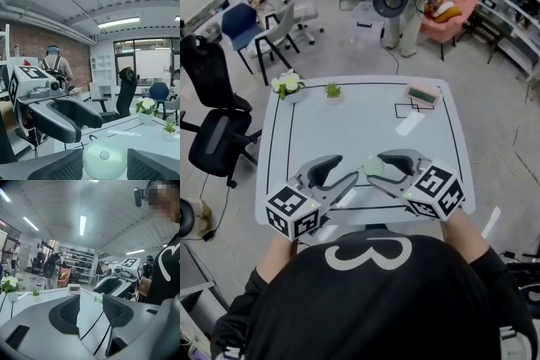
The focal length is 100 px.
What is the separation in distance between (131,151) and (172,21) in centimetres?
441.1

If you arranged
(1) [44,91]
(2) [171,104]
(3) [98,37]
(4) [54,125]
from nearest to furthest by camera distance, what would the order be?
(4) [54,125] → (1) [44,91] → (2) [171,104] → (3) [98,37]

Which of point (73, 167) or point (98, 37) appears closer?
point (73, 167)

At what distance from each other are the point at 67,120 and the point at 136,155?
0.094 metres

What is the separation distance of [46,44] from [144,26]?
3.664m

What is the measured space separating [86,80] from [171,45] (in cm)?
396.4

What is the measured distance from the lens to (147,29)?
336.5 cm

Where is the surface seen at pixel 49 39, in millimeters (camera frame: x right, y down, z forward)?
(-1180, -1469, 2682)

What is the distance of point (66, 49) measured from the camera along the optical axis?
331.7 cm

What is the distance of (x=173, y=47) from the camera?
3.135 metres

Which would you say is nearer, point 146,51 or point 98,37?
point 146,51

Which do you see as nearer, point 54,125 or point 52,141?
point 54,125

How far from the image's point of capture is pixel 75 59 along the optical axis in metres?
3.730

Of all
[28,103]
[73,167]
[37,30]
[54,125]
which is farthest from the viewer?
[37,30]

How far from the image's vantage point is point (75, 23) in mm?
2849

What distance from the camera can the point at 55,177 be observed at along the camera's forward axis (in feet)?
0.195

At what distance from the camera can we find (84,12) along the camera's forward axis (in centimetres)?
236.8

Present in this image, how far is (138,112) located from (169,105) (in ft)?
3.607

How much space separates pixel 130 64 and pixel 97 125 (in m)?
4.449

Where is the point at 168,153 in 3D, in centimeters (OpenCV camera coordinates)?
(28.2, 22.9, 24.2)

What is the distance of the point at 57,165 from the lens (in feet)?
0.218

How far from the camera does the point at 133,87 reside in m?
1.028

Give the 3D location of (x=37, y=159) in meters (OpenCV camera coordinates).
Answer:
(-0.048, 0.058, 0.069)
